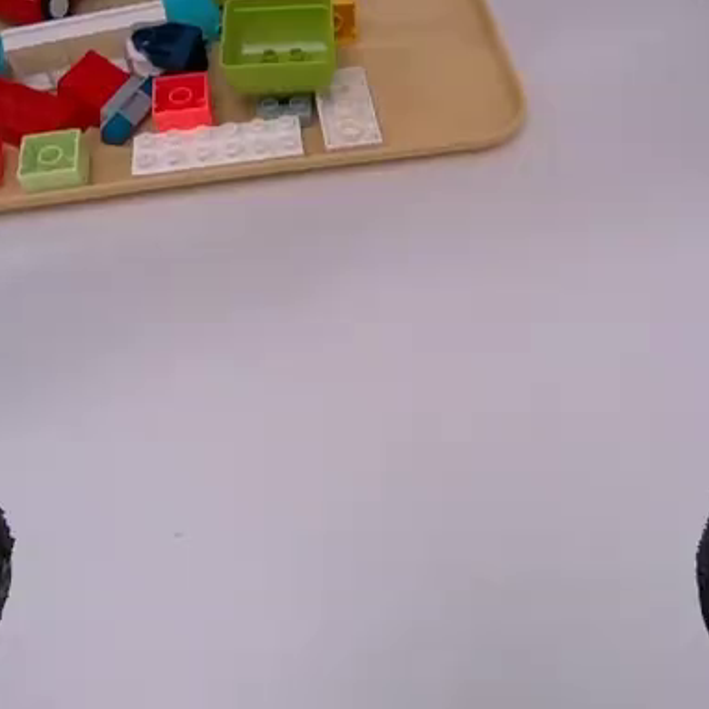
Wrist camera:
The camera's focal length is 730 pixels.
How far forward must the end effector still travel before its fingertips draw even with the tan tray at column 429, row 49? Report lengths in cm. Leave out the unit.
41.9
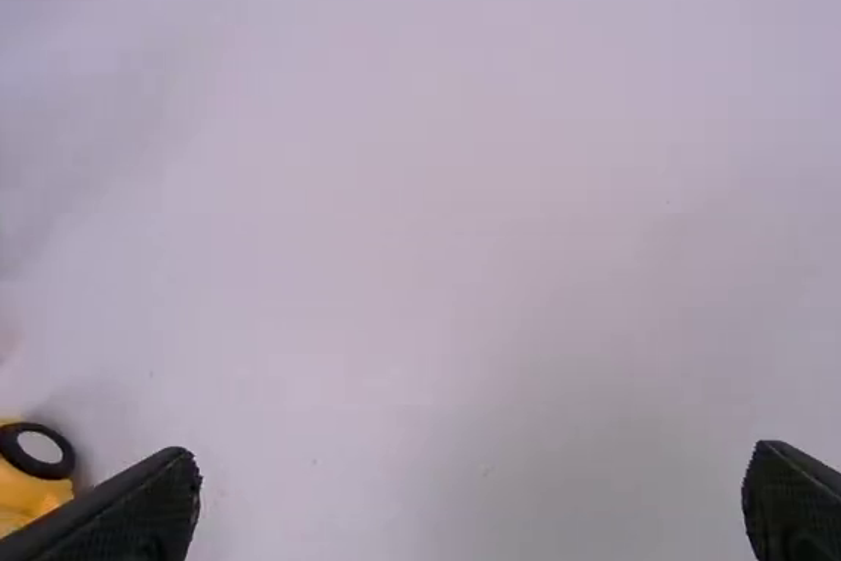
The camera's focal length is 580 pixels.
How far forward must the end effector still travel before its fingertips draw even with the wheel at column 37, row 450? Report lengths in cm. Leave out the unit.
8.8
